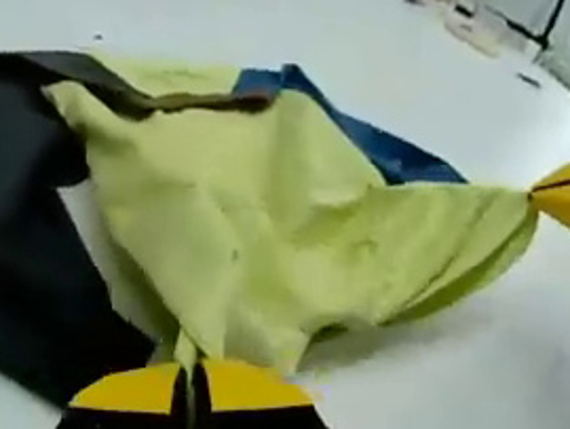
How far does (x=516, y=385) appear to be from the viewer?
0.927 feet

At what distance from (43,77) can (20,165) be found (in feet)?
0.311

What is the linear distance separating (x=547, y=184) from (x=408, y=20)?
922 mm

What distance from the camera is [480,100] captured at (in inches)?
29.77

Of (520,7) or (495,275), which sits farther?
(520,7)

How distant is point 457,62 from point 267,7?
19.15 inches

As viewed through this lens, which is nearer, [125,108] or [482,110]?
[125,108]

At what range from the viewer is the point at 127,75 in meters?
0.347

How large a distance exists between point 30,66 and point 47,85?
0.020 metres

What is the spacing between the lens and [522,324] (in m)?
0.335

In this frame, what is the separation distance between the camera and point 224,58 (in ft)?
1.521

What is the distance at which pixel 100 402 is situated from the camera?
0.266ft

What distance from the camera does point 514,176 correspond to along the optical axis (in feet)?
1.825

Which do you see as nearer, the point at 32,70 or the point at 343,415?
the point at 343,415

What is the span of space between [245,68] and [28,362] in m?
0.382

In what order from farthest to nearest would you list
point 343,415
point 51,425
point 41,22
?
point 41,22 → point 343,415 → point 51,425

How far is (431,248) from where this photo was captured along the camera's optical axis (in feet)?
0.858

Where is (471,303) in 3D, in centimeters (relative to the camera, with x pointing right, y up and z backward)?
(14.9, -7.1, -32.8)

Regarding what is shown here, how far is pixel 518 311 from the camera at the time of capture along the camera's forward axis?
34.6 centimetres

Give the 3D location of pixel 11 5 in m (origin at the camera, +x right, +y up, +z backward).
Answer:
(-0.296, 0.231, -0.390)

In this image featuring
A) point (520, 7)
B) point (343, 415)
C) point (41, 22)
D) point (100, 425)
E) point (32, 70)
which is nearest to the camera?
point (100, 425)

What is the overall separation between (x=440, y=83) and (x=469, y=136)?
177 mm

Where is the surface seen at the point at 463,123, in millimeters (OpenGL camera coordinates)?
(267, 124, -616)
